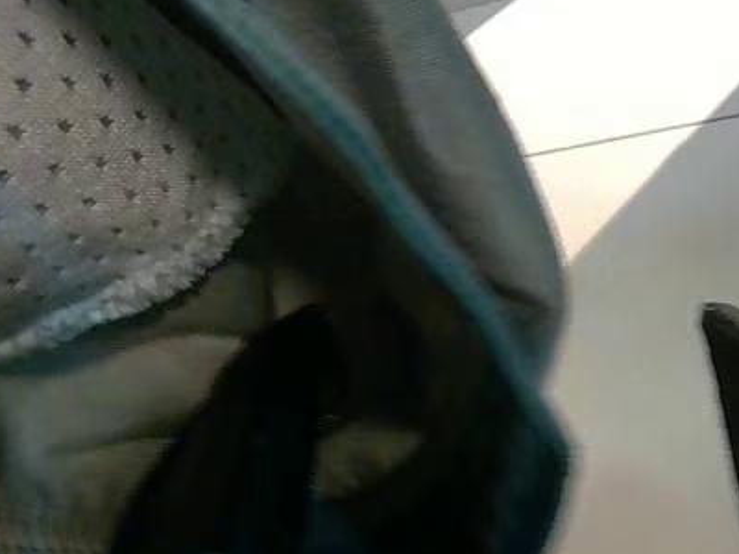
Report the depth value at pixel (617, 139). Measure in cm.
92.8

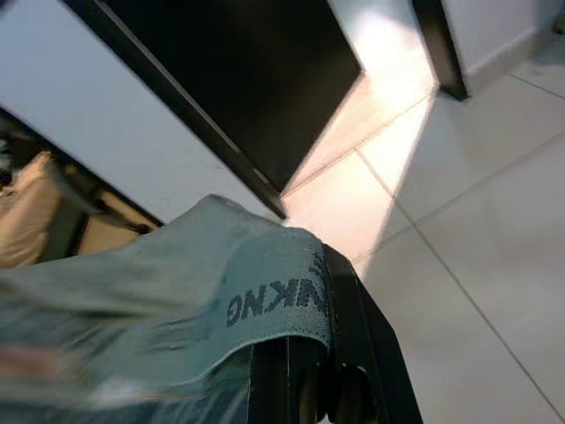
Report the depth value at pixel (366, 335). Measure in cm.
6.8

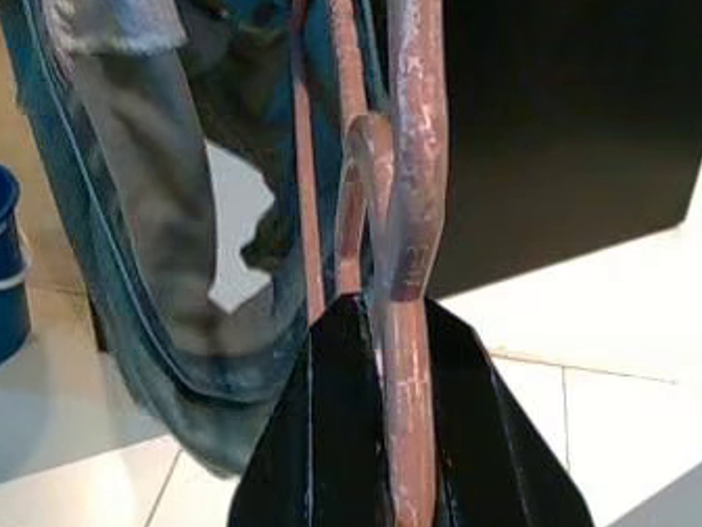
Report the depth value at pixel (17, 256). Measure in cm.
123.0

